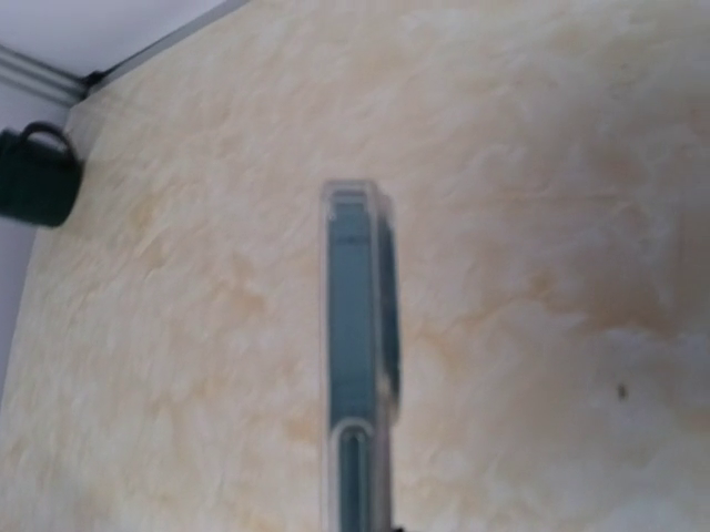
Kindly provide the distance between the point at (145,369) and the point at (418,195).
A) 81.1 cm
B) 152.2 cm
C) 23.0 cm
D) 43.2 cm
C) 23.0 cm
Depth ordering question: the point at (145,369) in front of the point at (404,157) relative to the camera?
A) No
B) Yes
A) No
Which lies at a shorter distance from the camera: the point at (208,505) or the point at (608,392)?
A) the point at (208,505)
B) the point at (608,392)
B) the point at (608,392)
